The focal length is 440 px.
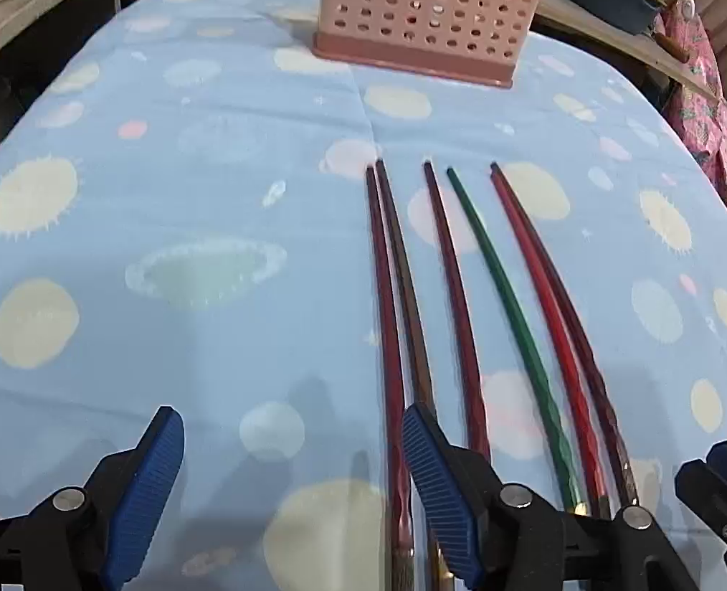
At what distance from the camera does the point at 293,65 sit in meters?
0.314

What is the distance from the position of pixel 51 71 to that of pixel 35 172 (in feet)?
1.332

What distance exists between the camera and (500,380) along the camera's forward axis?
191 mm

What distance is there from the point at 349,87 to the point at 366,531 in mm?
289

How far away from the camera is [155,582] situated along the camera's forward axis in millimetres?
117

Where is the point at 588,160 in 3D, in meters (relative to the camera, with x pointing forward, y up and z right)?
(0.318, 0.108, 0.188)

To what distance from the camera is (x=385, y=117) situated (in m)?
0.288

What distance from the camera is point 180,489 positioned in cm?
13.9

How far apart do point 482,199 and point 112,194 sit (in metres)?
0.214

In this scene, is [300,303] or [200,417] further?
[300,303]

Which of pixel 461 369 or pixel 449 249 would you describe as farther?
pixel 449 249

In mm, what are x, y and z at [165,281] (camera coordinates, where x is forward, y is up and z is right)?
(185, 6, -89)

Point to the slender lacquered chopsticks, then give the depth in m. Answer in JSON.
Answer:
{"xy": [465, 325], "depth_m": 0.201}

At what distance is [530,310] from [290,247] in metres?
0.126

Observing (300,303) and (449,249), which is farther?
(449,249)

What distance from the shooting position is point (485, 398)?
0.606 feet

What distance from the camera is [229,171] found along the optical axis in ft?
0.760

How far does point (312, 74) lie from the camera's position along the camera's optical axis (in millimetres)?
308

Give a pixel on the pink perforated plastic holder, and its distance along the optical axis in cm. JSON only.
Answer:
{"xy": [426, 9], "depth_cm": 29.8}
